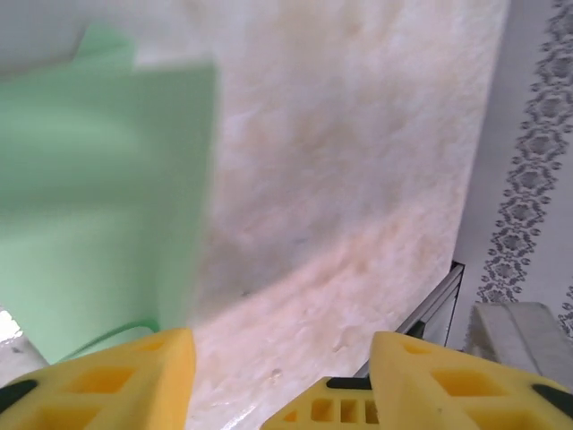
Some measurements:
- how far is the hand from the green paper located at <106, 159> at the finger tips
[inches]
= 4.1
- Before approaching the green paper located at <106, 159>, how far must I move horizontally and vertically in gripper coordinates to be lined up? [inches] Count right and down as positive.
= -2.8, -1.2
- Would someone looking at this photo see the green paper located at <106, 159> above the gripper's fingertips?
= yes
